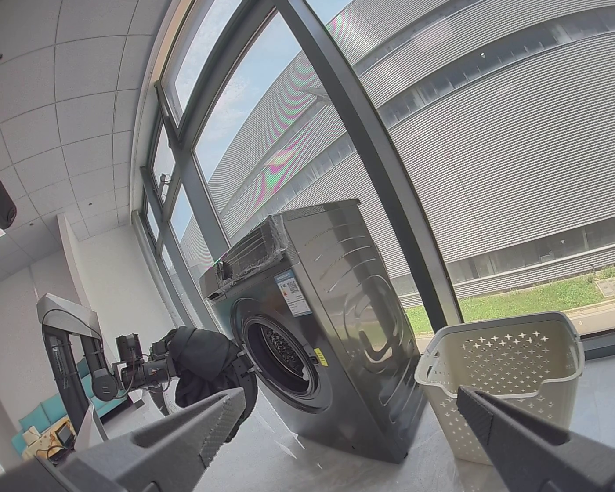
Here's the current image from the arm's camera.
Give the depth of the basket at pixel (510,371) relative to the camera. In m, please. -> ~0.438 metres.
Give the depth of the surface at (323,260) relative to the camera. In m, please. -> ~0.578 metres.
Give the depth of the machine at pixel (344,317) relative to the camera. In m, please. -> ~0.559 metres.
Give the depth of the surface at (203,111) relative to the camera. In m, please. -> ~1.616 metres.
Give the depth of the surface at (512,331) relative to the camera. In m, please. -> ~0.429 metres.
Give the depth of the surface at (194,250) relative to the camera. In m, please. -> ~2.651 metres.
